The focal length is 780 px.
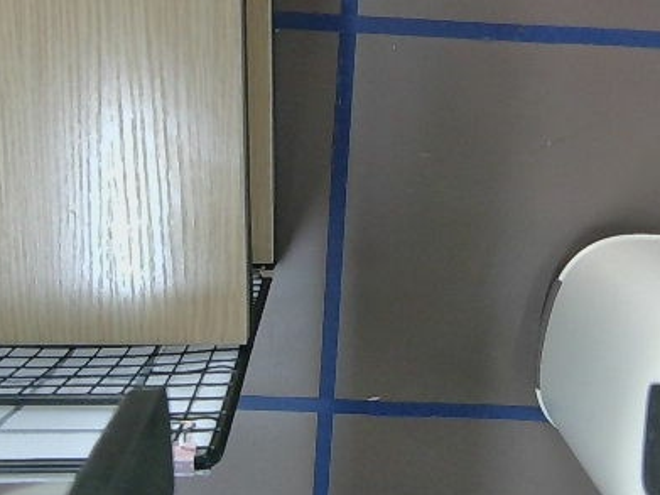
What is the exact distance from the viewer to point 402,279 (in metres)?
0.484

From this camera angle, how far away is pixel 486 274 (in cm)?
48.5

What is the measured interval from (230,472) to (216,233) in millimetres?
193

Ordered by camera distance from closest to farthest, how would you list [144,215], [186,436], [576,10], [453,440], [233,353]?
1. [186,436]
2. [144,215]
3. [233,353]
4. [576,10]
5. [453,440]

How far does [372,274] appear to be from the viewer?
0.483m

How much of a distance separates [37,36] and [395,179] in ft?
0.712

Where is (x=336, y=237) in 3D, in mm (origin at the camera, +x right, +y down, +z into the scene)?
(4, -6, 479)

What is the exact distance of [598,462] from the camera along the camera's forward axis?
379 mm

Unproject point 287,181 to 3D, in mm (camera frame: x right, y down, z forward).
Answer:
(-25, -40, 472)

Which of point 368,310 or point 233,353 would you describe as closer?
point 233,353

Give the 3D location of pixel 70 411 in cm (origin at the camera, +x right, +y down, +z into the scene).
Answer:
(-11.5, 7.2, 35.1)

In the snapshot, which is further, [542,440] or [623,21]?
[542,440]

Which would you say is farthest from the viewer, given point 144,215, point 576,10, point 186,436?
point 576,10

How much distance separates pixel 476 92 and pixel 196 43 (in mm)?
181

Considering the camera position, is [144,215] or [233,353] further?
[233,353]

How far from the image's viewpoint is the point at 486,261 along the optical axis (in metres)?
0.483

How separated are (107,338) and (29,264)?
0.051m

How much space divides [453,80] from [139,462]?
38.2 centimetres

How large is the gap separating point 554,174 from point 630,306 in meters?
0.117

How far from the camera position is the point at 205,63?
36.9 centimetres

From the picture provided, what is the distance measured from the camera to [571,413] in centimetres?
42.2

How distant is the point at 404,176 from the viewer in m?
0.474

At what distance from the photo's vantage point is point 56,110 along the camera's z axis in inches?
14.21
